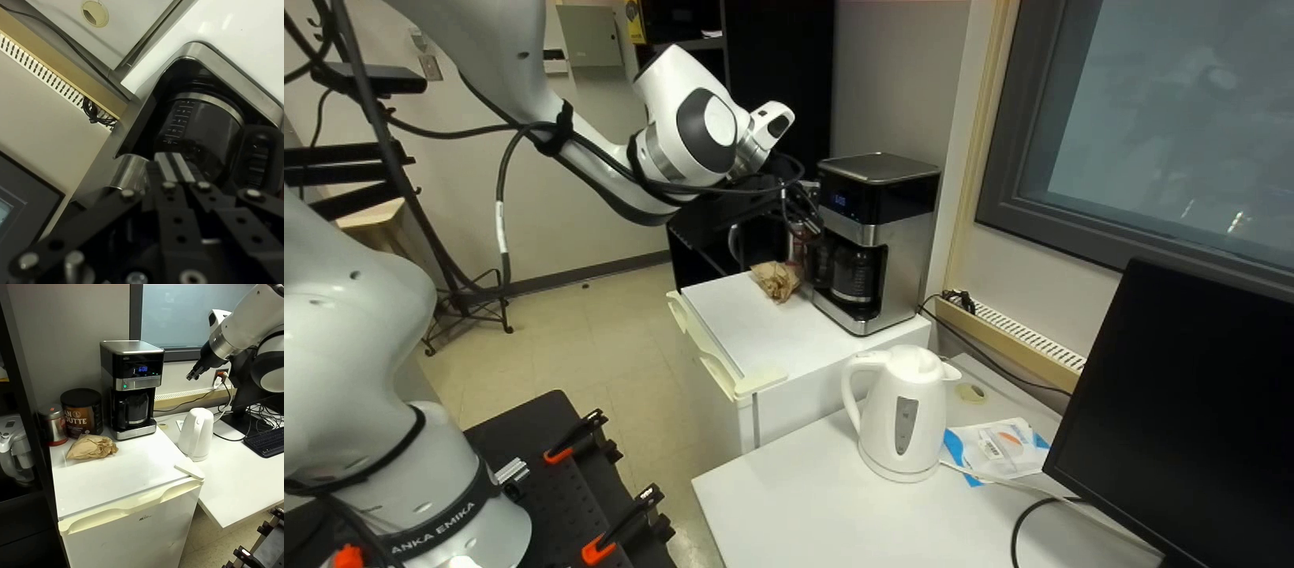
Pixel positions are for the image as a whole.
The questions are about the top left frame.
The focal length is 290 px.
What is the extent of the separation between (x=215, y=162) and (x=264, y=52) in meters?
0.169

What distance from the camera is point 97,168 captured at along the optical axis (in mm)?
414

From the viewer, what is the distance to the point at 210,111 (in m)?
0.413

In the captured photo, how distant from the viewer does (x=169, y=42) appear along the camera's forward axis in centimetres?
46.0

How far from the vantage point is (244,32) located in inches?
15.88

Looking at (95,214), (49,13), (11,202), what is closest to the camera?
(95,214)

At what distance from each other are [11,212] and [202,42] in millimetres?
487

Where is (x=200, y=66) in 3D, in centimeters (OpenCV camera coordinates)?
(8.1, -10.7, 41.7)

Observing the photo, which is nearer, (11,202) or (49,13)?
(11,202)

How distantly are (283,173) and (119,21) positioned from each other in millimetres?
476

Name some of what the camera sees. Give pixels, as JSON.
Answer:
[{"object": "dark glass carafe", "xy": [198, 123]}]

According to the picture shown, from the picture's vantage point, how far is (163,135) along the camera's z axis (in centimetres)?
41.1

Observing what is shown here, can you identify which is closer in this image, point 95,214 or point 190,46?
point 95,214

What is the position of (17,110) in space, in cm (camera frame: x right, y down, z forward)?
(-29.0, -7.3, 64.8)

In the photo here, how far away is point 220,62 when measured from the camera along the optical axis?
1.407 feet

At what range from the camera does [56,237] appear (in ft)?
0.305

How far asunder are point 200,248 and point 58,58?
2.114 ft

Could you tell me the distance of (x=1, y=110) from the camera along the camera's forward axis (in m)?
0.630
